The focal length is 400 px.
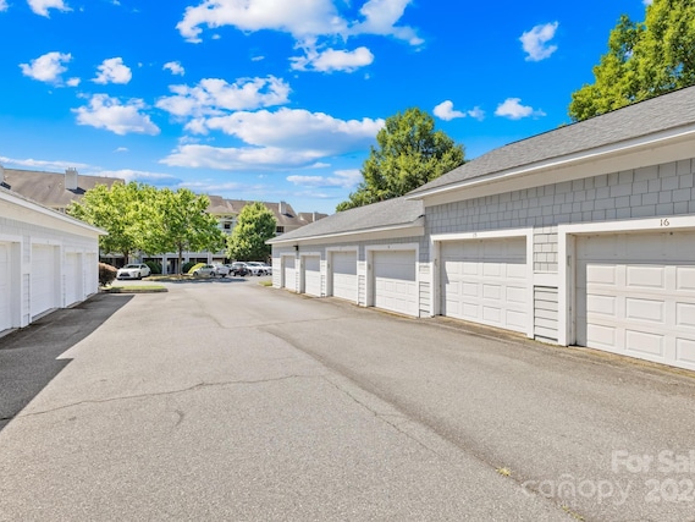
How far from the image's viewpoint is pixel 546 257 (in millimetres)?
7913

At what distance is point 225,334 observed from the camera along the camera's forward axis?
365 inches

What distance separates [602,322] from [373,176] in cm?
3147

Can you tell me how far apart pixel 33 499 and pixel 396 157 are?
36.0m

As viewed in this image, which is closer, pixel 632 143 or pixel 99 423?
pixel 99 423

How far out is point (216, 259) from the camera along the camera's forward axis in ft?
179

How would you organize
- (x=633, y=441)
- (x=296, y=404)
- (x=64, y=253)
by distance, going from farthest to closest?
1. (x=64, y=253)
2. (x=296, y=404)
3. (x=633, y=441)

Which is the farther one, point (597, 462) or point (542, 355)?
point (542, 355)

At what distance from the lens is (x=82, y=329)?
10.3 m

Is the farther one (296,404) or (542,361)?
(542,361)

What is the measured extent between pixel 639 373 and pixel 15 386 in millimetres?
8893

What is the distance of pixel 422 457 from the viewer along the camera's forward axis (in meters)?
3.46

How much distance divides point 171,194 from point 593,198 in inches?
1289

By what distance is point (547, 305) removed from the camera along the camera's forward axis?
7882 mm

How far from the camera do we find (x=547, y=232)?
7.91 meters

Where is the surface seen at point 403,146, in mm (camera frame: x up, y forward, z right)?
(10501, 36382, 5126)

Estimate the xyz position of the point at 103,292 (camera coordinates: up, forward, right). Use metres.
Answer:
(-1.70, 21.38, -13.15)

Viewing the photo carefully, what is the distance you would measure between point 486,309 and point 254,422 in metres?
7.01

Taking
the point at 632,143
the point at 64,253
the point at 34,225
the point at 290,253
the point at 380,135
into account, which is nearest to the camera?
the point at 632,143

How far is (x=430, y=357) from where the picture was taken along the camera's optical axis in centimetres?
698

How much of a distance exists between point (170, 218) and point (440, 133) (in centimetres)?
2425

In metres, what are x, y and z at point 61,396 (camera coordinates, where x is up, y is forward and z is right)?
(-1.75, 5.12, -3.68)

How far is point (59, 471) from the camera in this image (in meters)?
3.27
